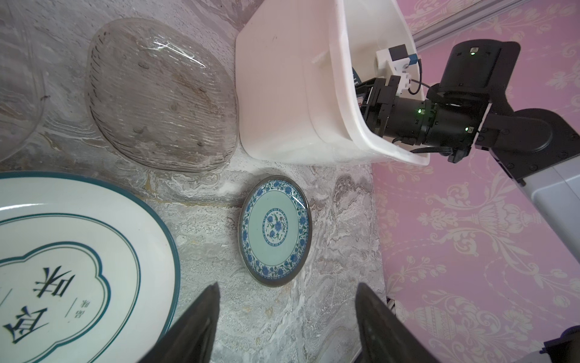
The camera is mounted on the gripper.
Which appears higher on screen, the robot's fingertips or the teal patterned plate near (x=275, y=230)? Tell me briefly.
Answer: The teal patterned plate near (x=275, y=230) is higher in the image.
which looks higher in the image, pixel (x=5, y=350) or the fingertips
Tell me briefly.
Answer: The fingertips are higher in the image.
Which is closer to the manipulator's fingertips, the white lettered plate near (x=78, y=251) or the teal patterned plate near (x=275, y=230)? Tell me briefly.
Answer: The white lettered plate.
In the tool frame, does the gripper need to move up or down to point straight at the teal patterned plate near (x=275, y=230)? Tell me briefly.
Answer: Shift down.
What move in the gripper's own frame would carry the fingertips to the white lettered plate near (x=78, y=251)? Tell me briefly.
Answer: Go 167 mm left, 35 mm down and 62 mm forward.
